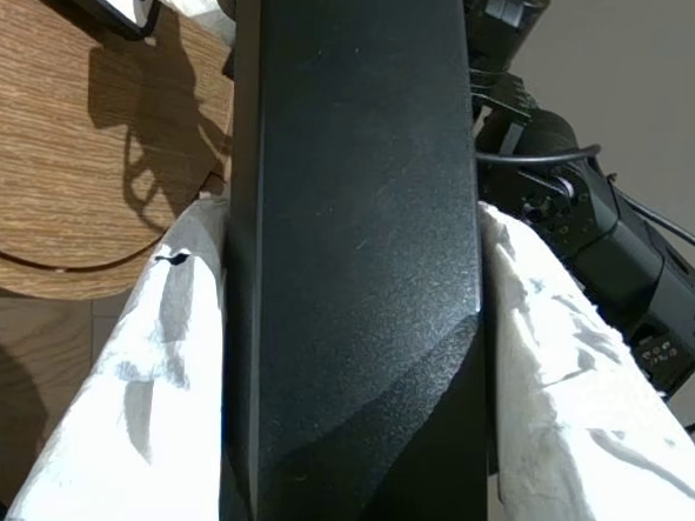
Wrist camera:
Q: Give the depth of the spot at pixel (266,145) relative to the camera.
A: 10.1 cm
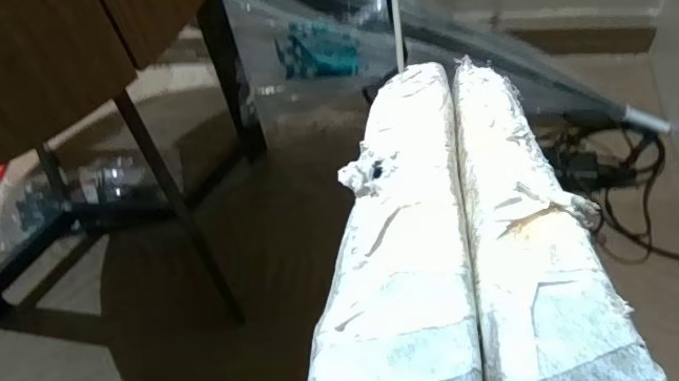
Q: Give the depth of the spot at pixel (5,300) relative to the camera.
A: 83.7 cm
